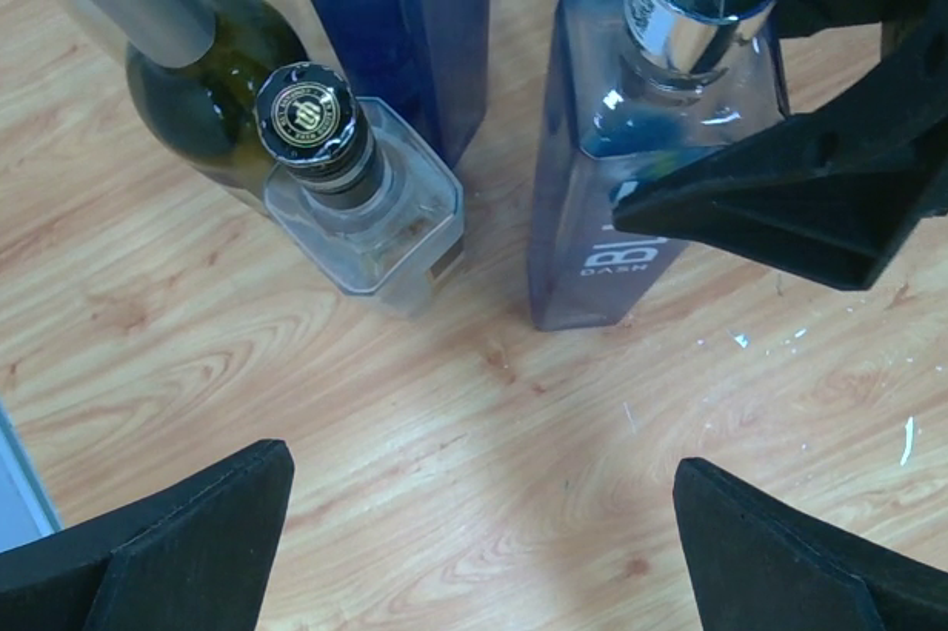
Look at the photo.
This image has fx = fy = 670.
Q: Would shifting the blue bottle at pixel [664, 68] to the left, in the camera's view, reduce its clearance from the black cap at pixel [314, 130]?
A: Yes
Q: If the blue bottle at pixel [664, 68] were pushed a little toward the left edge of the frame, would it get farther from the centre?
A: No
